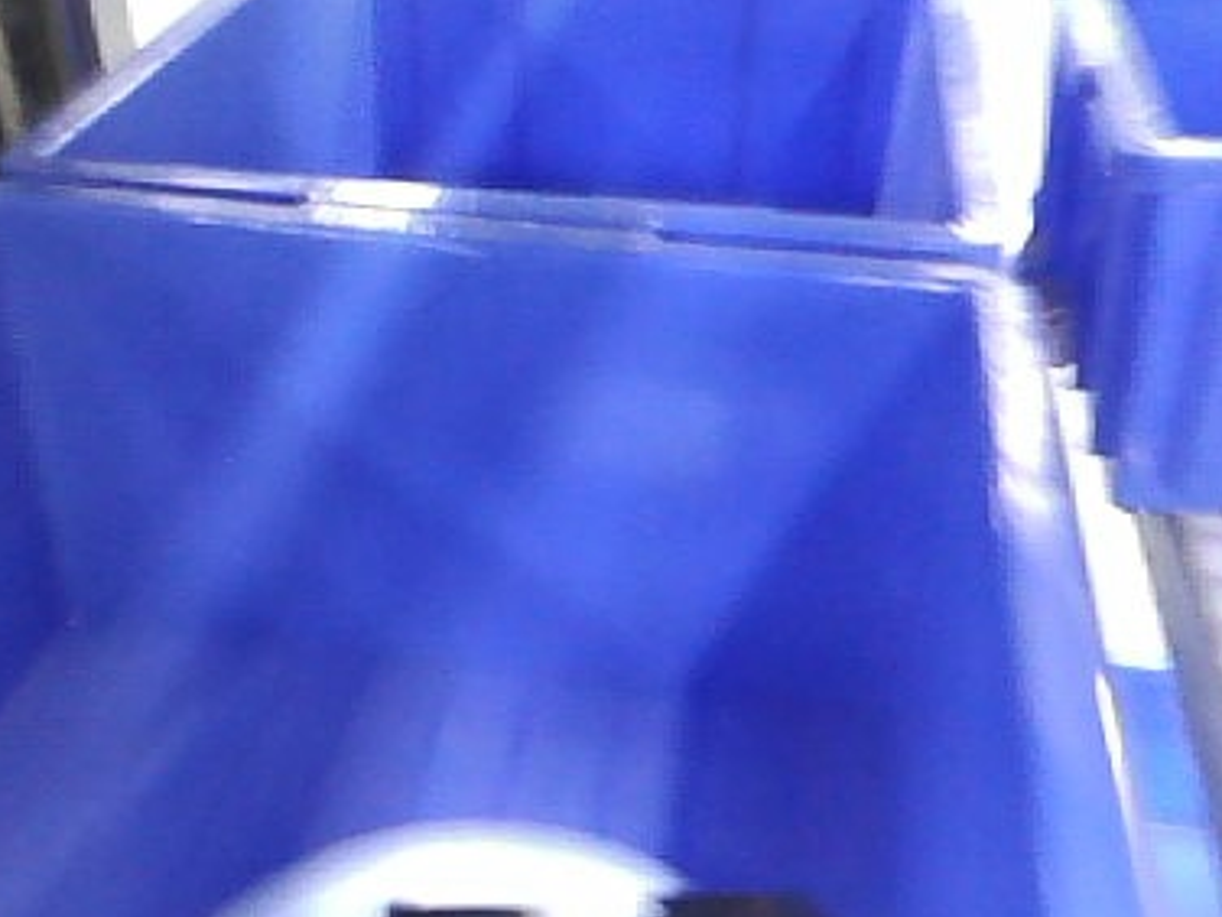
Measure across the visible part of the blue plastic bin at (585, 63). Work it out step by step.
Actual size ≈ 35.9 cm
Edges: (170, 33), (974, 93)
Size in pixels = √((974 − 170)² + (93 − 33)²) = 806 px
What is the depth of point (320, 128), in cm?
87.0
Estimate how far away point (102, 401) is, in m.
0.569
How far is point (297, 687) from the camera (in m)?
0.593
